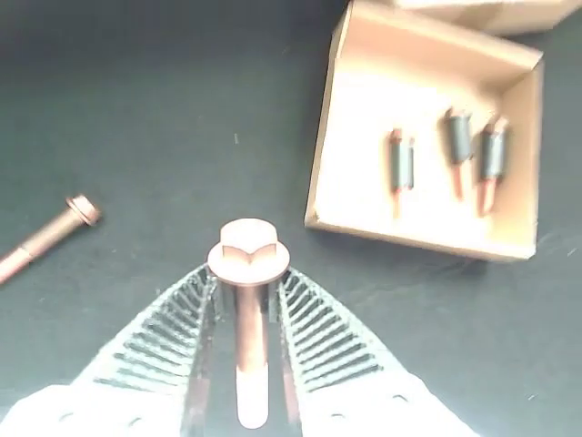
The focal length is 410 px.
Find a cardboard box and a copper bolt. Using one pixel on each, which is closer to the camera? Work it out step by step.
Cardboard box: at (355, 182), depth ~ 28.8 cm
Copper bolt: at (247, 259), depth ~ 11.4 cm
Compare the depths: 11.4 < 28.8
Closer to the camera: copper bolt
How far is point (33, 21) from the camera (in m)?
0.261
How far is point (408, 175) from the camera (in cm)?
28.3
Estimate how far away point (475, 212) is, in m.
0.305
